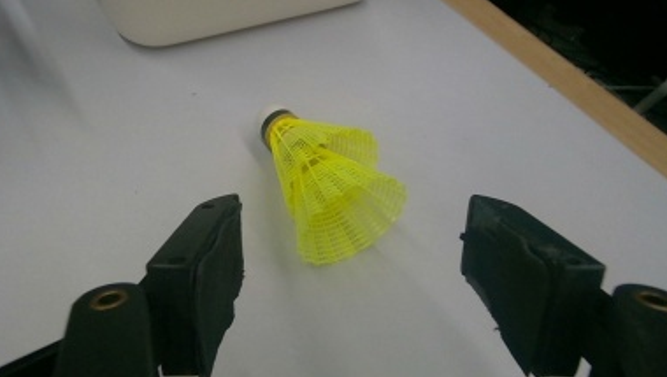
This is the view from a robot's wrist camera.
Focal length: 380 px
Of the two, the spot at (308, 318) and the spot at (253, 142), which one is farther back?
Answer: spot at (253, 142)
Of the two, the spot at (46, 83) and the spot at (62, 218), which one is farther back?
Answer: spot at (46, 83)
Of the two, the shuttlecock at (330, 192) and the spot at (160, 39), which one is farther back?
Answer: spot at (160, 39)
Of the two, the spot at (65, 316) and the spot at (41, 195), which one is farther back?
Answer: spot at (41, 195)
